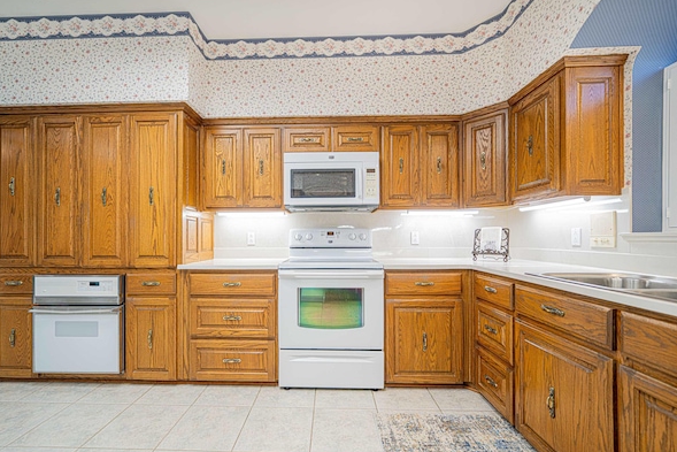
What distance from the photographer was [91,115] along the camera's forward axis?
2.63 meters

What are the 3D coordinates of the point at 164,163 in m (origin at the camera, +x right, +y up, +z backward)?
(-1.32, 0.47, -2.62)

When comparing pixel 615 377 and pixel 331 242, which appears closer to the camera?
pixel 615 377

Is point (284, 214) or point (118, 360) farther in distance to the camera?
point (284, 214)

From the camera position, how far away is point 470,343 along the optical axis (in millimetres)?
2568

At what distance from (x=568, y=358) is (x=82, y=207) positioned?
3.22m

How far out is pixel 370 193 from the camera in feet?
9.41

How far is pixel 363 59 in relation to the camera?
3.03 metres

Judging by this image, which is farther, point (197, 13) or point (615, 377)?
point (197, 13)

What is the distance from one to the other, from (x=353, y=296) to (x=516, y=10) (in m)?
2.40

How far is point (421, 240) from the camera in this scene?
3.26 meters

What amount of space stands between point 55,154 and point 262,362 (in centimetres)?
224

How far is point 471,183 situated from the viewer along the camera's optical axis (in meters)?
2.91

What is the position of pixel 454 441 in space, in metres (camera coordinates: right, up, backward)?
(0.63, -1.18, -1.92)

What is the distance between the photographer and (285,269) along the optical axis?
2.58 m

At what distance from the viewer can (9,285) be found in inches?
101

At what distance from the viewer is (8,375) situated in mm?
2564

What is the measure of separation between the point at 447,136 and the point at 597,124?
109 cm

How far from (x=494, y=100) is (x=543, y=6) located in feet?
2.13

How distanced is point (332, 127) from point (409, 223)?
1.12 metres

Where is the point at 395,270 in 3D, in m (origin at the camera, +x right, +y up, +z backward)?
(0.42, -0.33, -2.61)
